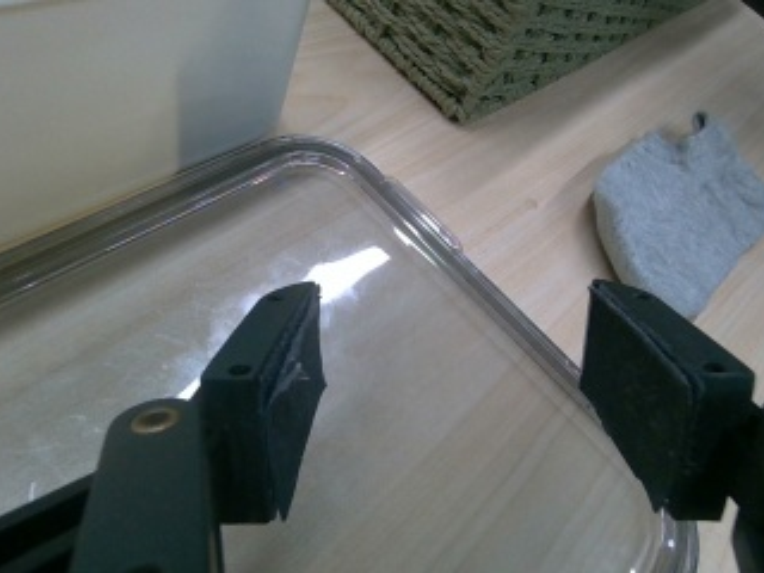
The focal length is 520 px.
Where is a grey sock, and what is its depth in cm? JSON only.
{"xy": [684, 201], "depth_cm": 25.9}
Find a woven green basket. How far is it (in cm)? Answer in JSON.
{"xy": [478, 51], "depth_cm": 21.4}
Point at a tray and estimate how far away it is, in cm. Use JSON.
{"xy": [469, 476], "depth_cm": 15.7}
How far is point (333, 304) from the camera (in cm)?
17.2
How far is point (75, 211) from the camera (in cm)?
15.3
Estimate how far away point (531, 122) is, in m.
0.260
